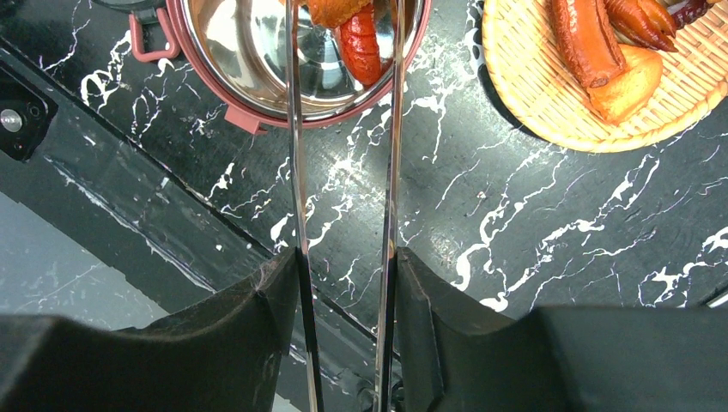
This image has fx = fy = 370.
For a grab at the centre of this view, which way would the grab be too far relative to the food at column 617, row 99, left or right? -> left
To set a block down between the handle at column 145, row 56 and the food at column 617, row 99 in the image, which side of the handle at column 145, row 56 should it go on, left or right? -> right
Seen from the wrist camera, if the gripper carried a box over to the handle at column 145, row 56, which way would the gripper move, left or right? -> left
